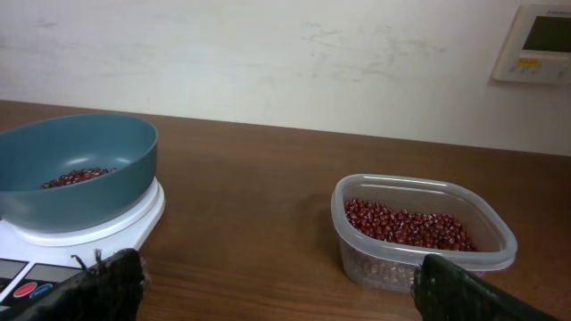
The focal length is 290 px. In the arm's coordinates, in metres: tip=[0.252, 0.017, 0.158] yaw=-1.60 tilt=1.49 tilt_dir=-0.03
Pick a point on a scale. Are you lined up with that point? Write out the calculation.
Scale: at (38, 266)
Spot straight below the gripper: below the image
Offset right in the image ~ -0.216 m
Offset up in the image ~ 0.114 m
Image right, in the arm's axes = (cos(yaw), sin(yaw)) = (cos(-1.60), sin(-1.60)) = (-0.029, -1.000)
Image up, in the arm's axes = (-sin(yaw), cos(yaw)) = (1.000, -0.029)
Move = offset right * image right + offset up * image up = -0.216 * (-0.029, -1.000) + 0.114 * (1.000, -0.029) = (0.120, 0.213) m
New position = tip + move = (0.252, 0.017) + (0.120, 0.213) = (0.372, 0.230) m
Length of the move = sqrt(0.120**2 + 0.213**2) = 0.244 m
Lined up (within 0.02 m)? 0.244 >= 0.02, so no
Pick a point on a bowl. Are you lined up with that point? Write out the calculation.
Bowl: at (60, 145)
Spot straight below the gripper: below the image
Offset right in the image ~ -0.270 m
Offset up in the image ~ 0.245 m
Image right, in the arm's axes = (cos(yaw), sin(yaw)) = (cos(-1.60), sin(-1.60)) = (-0.029, -1.000)
Image up, in the arm's axes = (-sin(yaw), cos(yaw)) = (1.000, -0.029)
Move = offset right * image right + offset up * image up = -0.270 * (-0.029, -1.000) + 0.245 * (1.000, -0.029) = (0.253, 0.263) m
New position = tip + move = (0.252, 0.017) + (0.253, 0.263) = (0.505, 0.280) m
Length of the move = sqrt(0.253**2 + 0.263**2) = 0.365 m
Lined up (within 0.02 m)? 0.365 >= 0.02, so no
